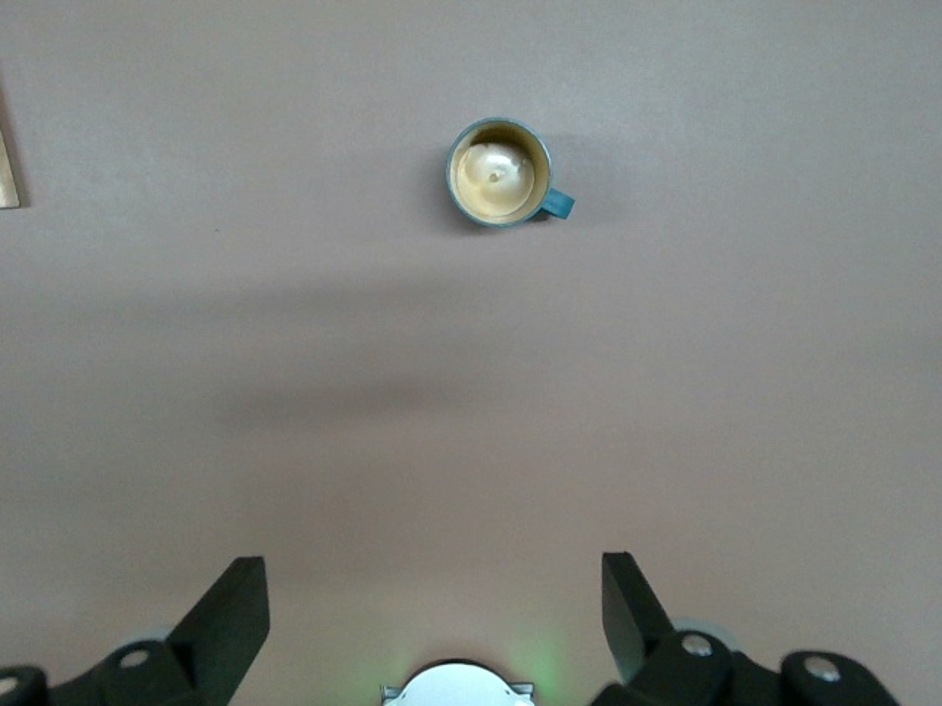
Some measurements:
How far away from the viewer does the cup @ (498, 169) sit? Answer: 53 cm
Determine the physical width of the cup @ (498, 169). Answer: 9 cm
